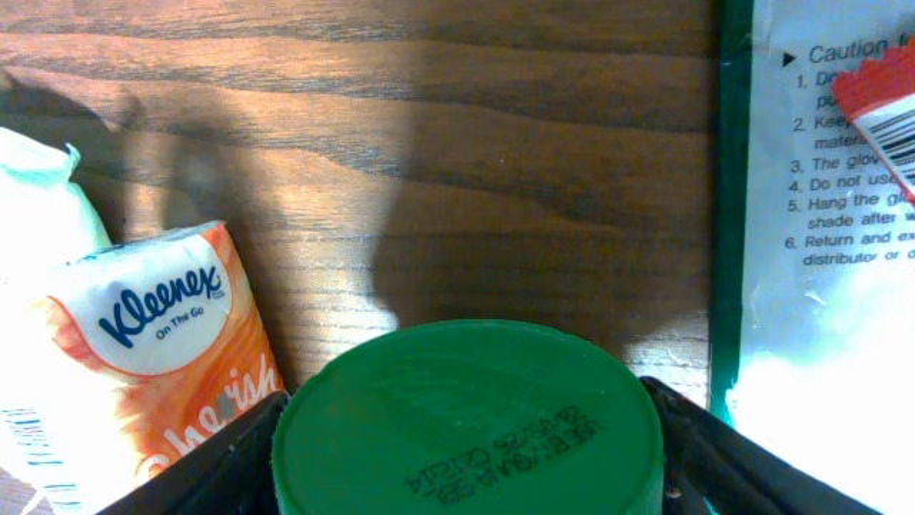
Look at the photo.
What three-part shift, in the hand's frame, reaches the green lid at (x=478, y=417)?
Right: 4 millimetres / up: 16 millimetres / back: 15 millimetres

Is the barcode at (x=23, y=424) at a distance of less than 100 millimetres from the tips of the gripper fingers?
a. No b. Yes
b. Yes

